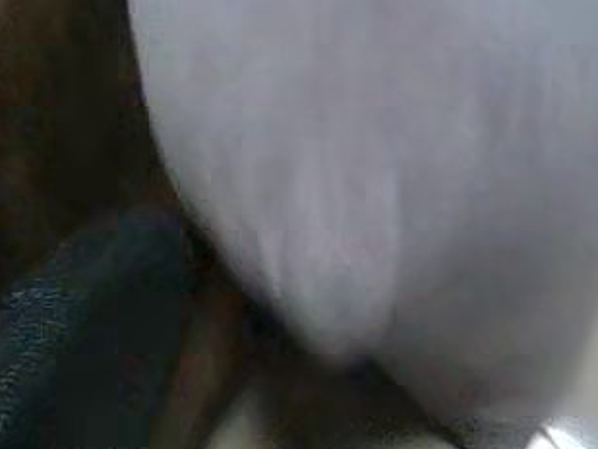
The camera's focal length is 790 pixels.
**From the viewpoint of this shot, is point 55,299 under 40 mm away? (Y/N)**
N

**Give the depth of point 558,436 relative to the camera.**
The depth is 471 mm.

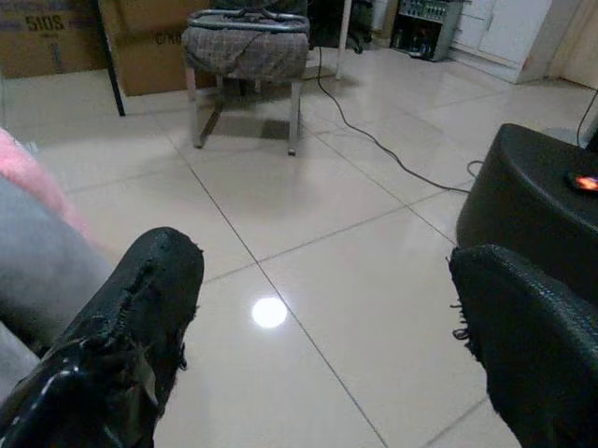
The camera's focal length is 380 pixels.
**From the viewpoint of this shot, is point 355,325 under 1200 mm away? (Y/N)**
Y

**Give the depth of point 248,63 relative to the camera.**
The depth is 1220 mm.

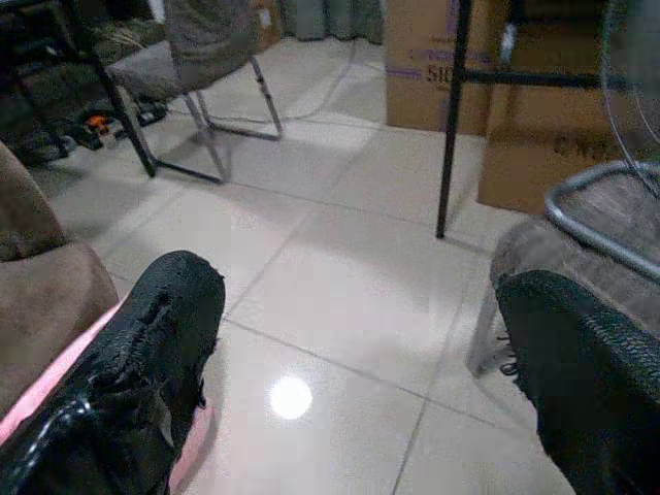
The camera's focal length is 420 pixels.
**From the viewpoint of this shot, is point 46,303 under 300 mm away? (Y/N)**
N

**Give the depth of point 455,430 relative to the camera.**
The depth is 812 mm.

